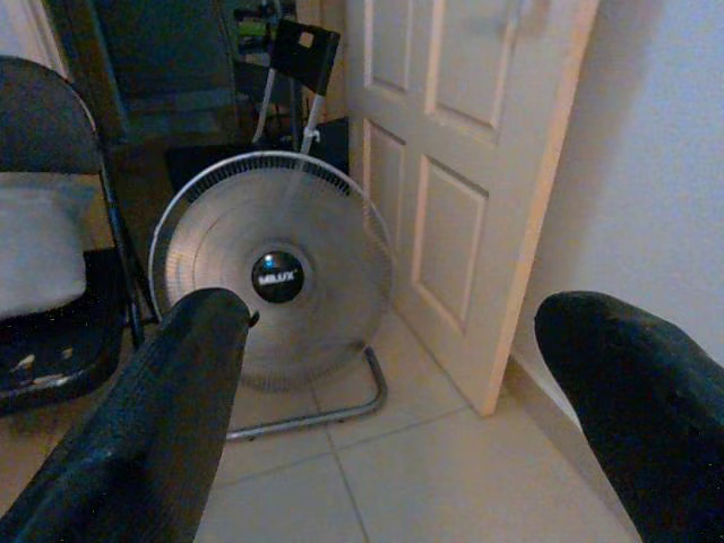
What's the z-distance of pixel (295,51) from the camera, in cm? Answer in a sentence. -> In this image, the depth of pixel (295,51) is roughly 106.9 centimetres.
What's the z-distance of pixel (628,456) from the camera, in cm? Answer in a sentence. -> In this image, the depth of pixel (628,456) is roughly 7.3 centimetres.
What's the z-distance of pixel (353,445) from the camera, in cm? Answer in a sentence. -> In this image, the depth of pixel (353,445) is roughly 89.8 centimetres.
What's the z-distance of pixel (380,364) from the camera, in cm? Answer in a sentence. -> In this image, the depth of pixel (380,364) is roughly 107.1 centimetres.
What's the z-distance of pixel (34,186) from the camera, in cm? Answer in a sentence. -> In this image, the depth of pixel (34,186) is roughly 78.1 centimetres.
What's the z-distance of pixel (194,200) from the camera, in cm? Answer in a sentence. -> In this image, the depth of pixel (194,200) is roughly 80.3 centimetres.
